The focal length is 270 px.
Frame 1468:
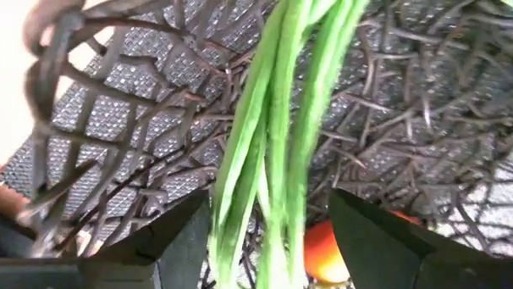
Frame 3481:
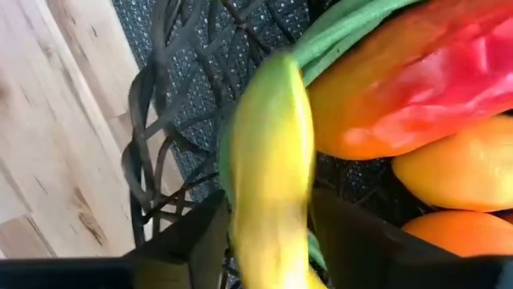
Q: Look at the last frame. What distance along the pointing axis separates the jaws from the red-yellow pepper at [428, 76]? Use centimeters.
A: 2.4 centimeters.
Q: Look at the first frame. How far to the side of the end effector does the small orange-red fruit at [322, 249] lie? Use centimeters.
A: 4.2 centimeters to the right.
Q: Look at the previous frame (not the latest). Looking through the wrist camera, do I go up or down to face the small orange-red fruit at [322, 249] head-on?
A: Down.
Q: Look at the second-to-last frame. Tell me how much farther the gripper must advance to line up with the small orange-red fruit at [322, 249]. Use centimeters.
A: 6.0 centimeters.
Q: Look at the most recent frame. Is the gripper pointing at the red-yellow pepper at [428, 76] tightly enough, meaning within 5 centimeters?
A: No.
